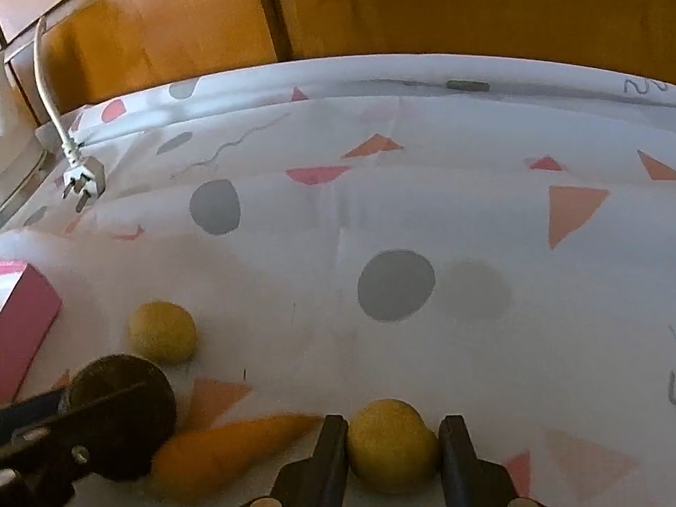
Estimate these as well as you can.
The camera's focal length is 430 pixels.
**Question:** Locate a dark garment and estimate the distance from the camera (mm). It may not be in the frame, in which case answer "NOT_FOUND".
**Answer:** NOT_FOUND

**Question:** Estimate depth: the small yellow round fruit at <393, 447>. It may not be in the frame, in which case answer "NOT_FOUND".
**Answer:** The camera is 107 millimeters from the small yellow round fruit at <393, 447>.

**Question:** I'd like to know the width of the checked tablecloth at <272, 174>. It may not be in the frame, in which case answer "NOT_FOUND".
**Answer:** NOT_FOUND

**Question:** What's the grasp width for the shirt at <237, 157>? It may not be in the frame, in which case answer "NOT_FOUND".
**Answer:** NOT_FOUND

